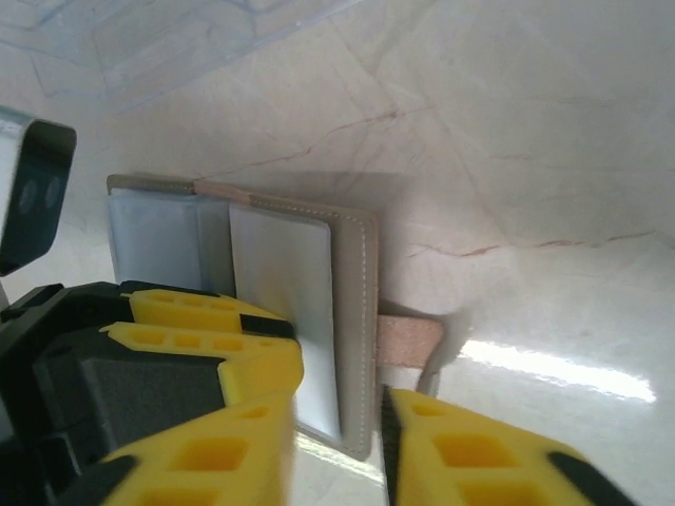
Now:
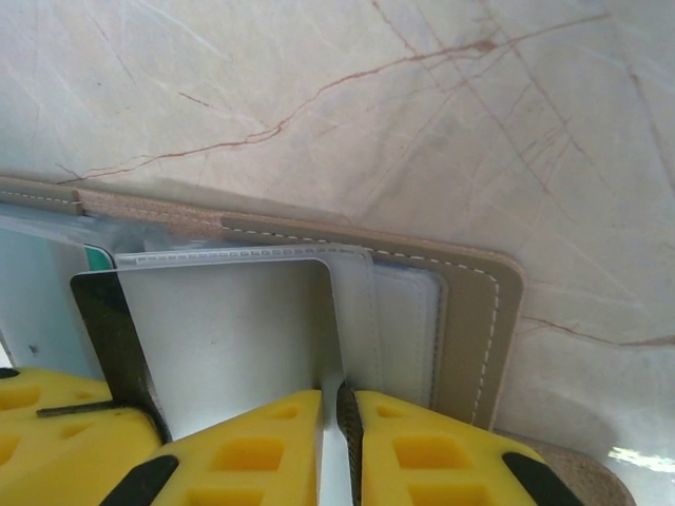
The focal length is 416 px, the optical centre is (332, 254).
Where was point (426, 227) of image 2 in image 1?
[372, 197]
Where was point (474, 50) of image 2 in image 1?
[389, 117]
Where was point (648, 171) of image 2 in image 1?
[457, 167]
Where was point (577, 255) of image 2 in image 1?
[436, 208]
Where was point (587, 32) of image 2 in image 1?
[428, 111]
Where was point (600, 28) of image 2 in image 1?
[432, 110]
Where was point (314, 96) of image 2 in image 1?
[325, 135]
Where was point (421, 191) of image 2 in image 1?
[370, 179]
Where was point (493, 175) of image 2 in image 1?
[399, 170]
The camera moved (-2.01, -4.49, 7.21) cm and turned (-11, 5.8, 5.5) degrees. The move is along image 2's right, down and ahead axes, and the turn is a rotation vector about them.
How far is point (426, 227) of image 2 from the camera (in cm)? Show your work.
In image 1: (372, 197)
Lens distortion: small
Without the rotation = (372, 197) rotated by (11, -5.8, -5.5) degrees = (321, 111)
Shift in y = 111 - 227 = -116 px
Pixels from centre = 111 - 254 = -143 px
Depth = (focal length * move down - pixels from centre * move ahead) / shift = (416 * (-4.49) - (-143) * 7.21) / (-116) = (-1867.84 - (-1031.03)) / (-116) = -836.81 / (-116) = 7.2 cm
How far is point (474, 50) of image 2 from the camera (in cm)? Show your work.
In image 1: (389, 117)
Lens distortion: small
Without the rotation = (389, 117) rotated by (11, -5.8, -5.5) degrees = (331, 19)
Shift in x = 331 - 474 = -143 px
Pixels from centre = 331 - 332 = -1 px
Depth = (focal length * move right - pixels from centre * move ahead) / shift = (416 * (-2.01) - (-1) * 7.21) / (-143) = (-836.16 - (-7.21)) / (-143) = -828.95 / (-143) = 5.8 cm
